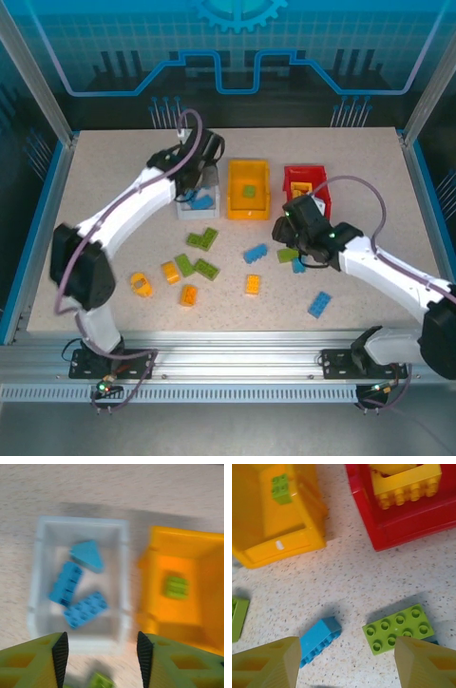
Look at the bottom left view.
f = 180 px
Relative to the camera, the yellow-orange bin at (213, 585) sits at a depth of 27.1cm.
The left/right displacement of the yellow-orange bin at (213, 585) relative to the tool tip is 16.5cm to the right.
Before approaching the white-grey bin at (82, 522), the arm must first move 2.9cm to the left and 2.6cm up.
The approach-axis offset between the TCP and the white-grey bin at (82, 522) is 18.1cm.
